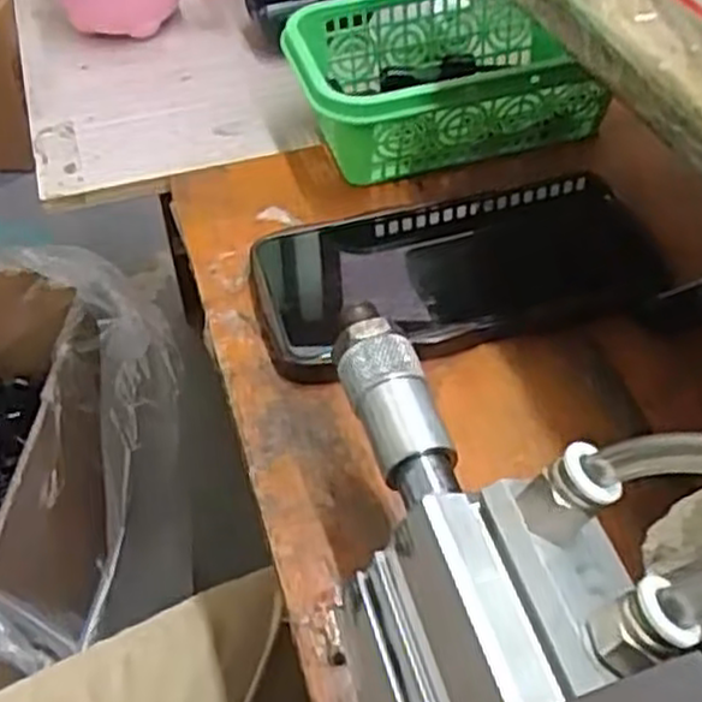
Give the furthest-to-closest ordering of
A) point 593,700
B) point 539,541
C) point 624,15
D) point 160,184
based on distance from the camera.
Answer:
point 160,184 → point 624,15 → point 539,541 → point 593,700

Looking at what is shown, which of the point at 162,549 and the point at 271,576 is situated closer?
the point at 271,576

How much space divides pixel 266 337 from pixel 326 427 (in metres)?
0.054

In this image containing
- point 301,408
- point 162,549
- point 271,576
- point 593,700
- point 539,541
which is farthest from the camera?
point 162,549

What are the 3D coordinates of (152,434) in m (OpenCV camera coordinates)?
(-0.146, 0.060, 0.622)

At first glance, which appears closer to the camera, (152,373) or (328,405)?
(328,405)

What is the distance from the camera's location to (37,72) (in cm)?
48.9

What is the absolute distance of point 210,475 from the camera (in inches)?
39.49

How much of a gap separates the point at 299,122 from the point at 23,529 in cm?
41.5

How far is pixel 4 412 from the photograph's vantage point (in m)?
0.831

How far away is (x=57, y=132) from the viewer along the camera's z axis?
45.1cm

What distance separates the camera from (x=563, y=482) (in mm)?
192

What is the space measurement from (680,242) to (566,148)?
0.081m

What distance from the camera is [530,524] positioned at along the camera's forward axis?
19.7 centimetres

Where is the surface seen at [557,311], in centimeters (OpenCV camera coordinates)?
(8.1, -1.6, 34.9)

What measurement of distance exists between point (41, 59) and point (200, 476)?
1.923ft

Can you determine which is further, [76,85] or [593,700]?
[76,85]

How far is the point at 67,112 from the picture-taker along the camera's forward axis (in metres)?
0.463

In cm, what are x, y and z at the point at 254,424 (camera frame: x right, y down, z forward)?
(-3.7, 2.8, 32.8)

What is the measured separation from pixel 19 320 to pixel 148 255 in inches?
23.89

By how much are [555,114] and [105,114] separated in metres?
0.239

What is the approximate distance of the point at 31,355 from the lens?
0.838 m

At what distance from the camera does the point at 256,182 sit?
42.2cm
